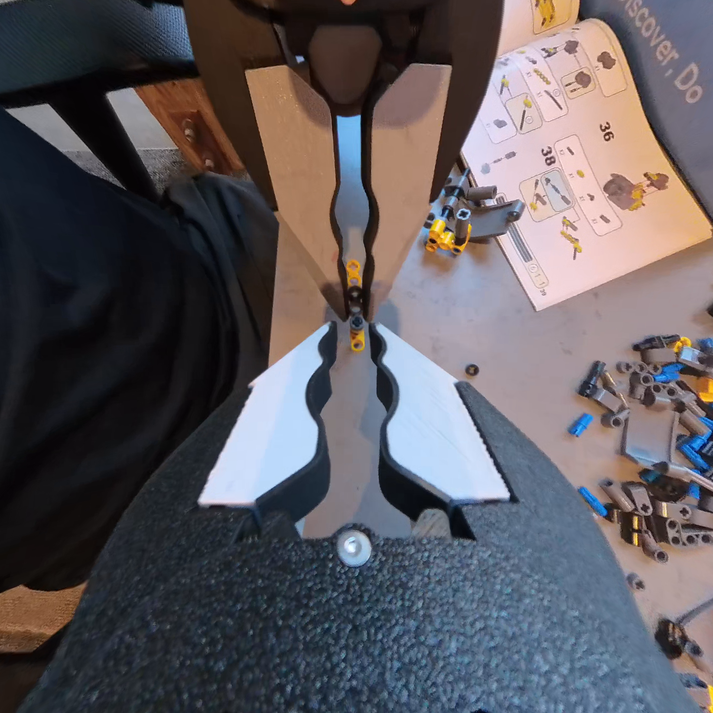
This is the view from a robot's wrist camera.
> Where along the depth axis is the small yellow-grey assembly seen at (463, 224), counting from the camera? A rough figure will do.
0.17 m
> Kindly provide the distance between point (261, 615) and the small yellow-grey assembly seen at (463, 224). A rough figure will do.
0.18 m
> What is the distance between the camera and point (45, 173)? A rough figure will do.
0.19 m
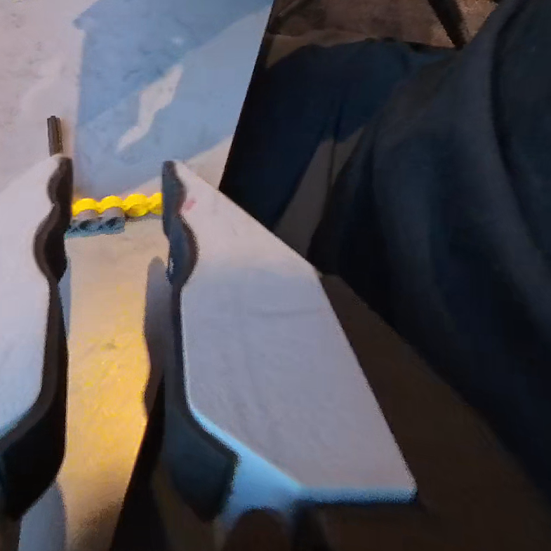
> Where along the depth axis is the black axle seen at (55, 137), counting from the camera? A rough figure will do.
0.18 m
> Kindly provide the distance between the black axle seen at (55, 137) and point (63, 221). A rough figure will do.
0.08 m
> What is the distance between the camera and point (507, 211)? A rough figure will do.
0.20 m
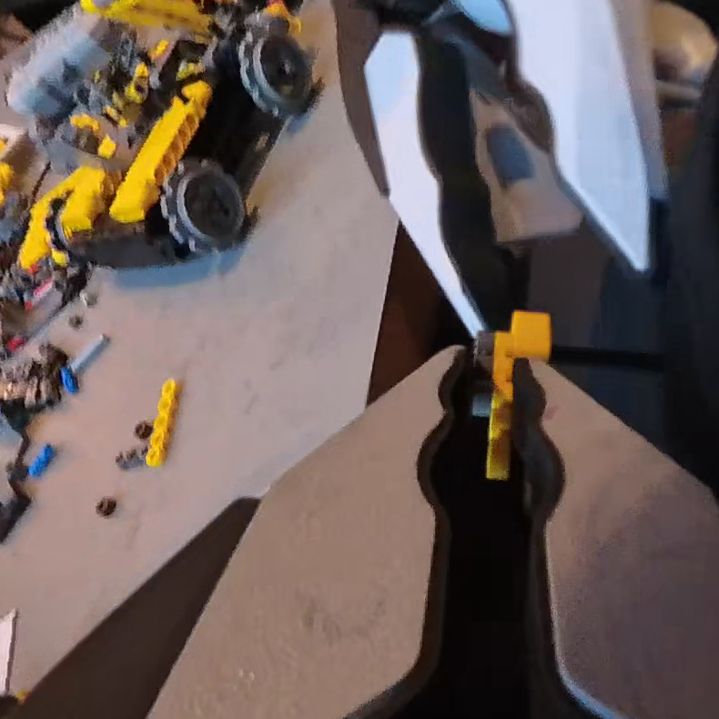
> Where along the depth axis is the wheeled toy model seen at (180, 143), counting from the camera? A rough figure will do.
0.37 m
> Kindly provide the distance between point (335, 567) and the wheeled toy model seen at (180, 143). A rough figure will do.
0.32 m
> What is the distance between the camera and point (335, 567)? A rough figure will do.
0.09 m
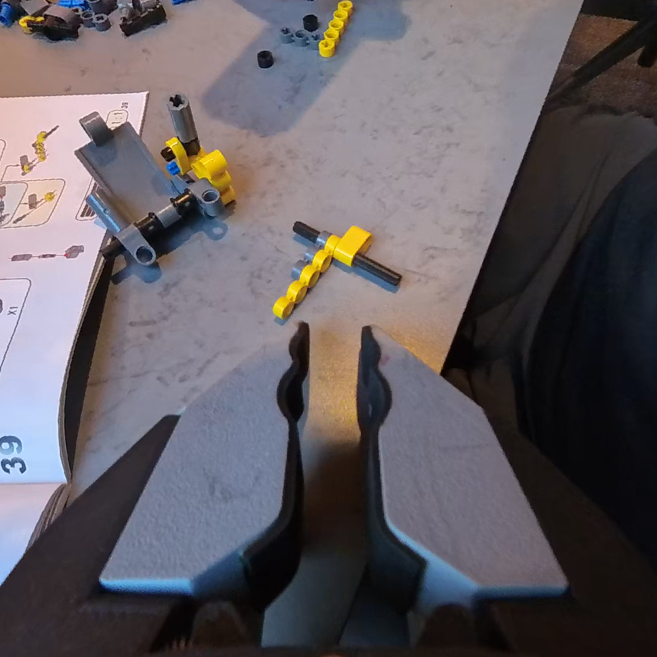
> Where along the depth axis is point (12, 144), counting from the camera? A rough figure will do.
0.21 m
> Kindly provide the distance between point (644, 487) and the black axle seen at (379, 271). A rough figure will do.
0.14 m
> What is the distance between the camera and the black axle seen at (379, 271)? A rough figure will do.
0.17 m
